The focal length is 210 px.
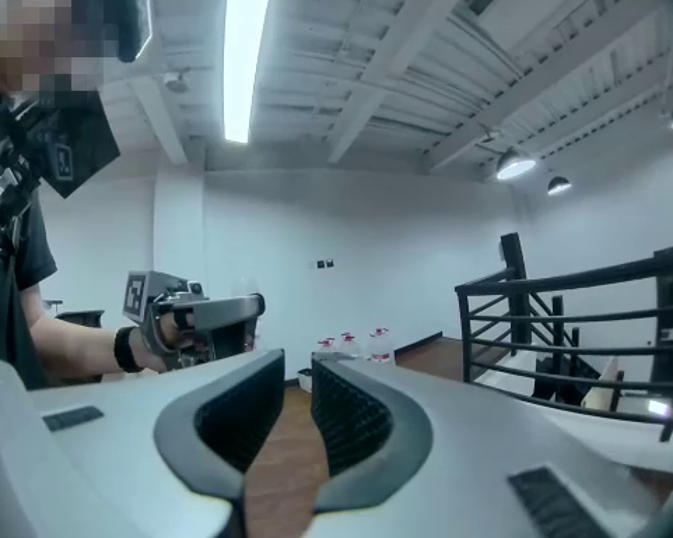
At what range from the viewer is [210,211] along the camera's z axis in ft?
6.481

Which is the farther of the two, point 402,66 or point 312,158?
point 312,158

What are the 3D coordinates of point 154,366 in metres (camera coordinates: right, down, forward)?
(-0.216, 0.128, 0.193)

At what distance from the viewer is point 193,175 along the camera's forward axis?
181.1 cm

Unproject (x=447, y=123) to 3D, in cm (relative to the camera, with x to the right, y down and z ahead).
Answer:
(161.2, -195.0, 248.0)

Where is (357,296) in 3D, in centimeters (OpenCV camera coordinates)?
(25.7, 34.0, 261.7)

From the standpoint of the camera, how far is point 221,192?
203.8 cm

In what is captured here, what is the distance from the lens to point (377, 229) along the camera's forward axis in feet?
9.197

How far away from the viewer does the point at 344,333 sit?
8.230ft

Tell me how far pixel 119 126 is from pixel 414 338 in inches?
172.55

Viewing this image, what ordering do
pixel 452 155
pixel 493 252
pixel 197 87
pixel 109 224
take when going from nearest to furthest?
pixel 197 87 < pixel 109 224 < pixel 452 155 < pixel 493 252

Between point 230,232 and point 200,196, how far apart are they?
50.3 centimetres

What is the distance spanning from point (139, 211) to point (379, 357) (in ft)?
10.213

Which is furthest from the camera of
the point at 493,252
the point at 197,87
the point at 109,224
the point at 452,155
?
the point at 493,252

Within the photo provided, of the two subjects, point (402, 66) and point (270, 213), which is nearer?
point (402, 66)

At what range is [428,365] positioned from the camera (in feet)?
7.464

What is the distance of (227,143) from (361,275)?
2.337 m

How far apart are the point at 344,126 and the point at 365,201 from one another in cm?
101.9

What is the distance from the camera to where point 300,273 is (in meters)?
2.357

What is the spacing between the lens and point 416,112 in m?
2.213

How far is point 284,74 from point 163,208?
176.5 cm

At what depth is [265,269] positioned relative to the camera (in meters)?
2.196

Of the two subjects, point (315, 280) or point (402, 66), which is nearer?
point (402, 66)
